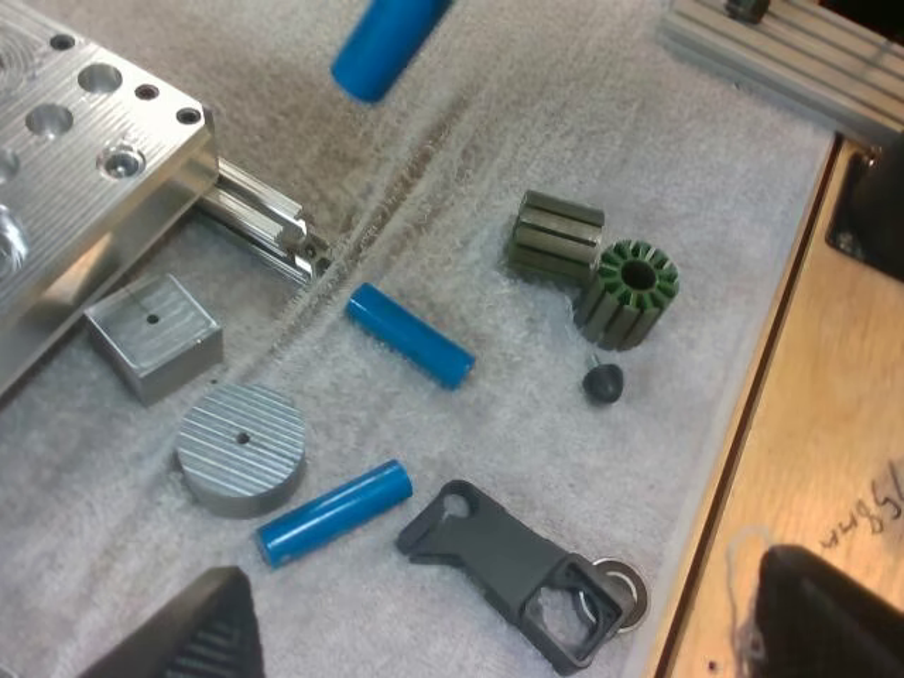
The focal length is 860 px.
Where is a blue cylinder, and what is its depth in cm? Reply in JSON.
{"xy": [346, 507], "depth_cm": 35.2}
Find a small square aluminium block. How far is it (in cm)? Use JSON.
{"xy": [158, 338], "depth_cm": 35.7}
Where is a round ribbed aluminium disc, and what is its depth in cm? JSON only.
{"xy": [240, 444], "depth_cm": 34.3}
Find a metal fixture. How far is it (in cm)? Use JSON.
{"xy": [619, 307], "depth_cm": 40.0}
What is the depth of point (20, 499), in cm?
34.5
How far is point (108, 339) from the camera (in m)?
0.35
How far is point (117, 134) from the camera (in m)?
0.37
